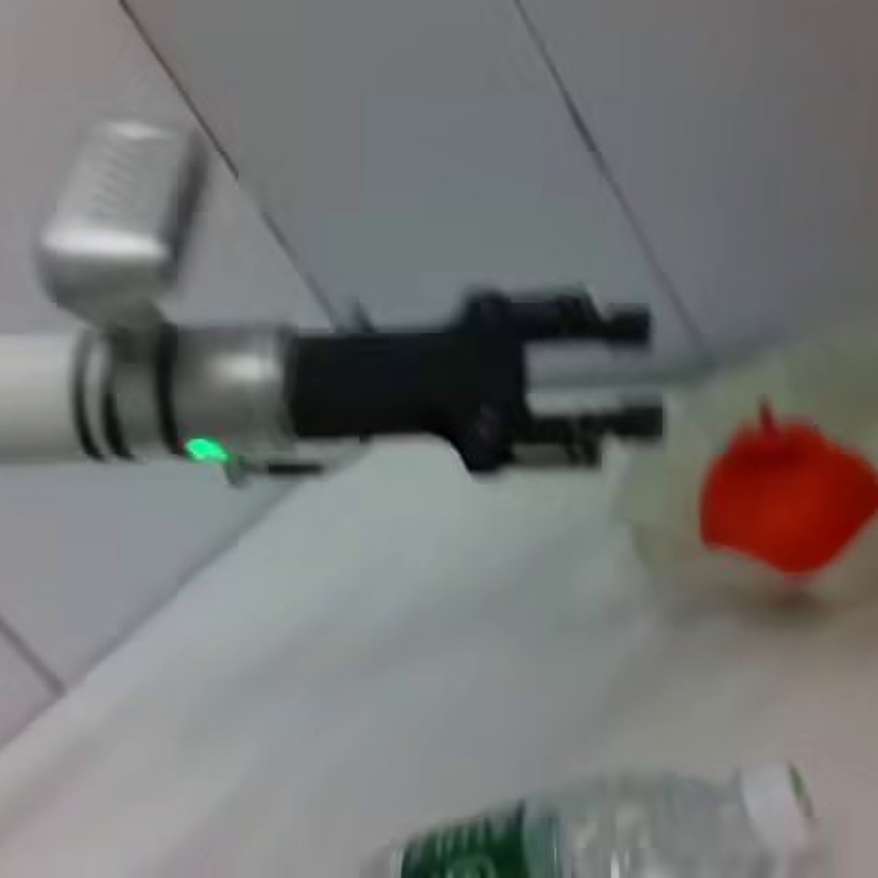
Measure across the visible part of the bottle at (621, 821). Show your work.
True size ≈ 13.6 cm
Opposite edges: (455, 821), (814, 821)
Size in pixels = 814 − 455 = 359 px
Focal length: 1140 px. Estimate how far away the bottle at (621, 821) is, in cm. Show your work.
Depth = focal length × true size ÷ size in pixels = 1140 × 13.6 ÷ 359 = 43.2 cm
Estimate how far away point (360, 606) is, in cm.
79.2
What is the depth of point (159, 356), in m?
0.473
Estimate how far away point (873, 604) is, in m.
0.513
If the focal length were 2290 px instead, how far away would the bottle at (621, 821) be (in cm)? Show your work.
Depth = focal length × true size ÷ size in pixels = 2290 × 13.6 ÷ 359 = 86.8 cm
